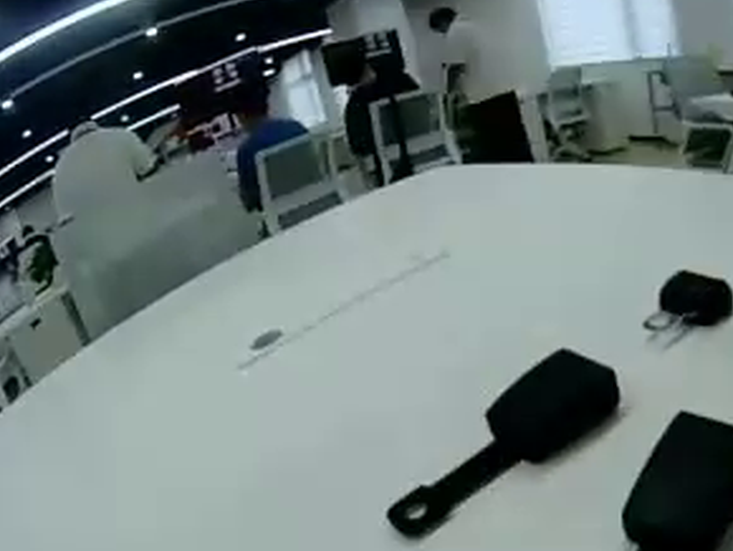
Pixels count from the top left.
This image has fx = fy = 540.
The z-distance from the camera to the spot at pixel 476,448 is 31 centimeters.
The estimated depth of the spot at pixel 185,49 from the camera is 624 centimeters.
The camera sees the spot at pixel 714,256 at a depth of 46 centimeters.
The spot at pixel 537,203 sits 78 centimeters from the camera.
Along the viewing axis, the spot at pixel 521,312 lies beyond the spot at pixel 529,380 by 15 centimeters.
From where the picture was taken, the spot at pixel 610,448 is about 27 centimeters away.
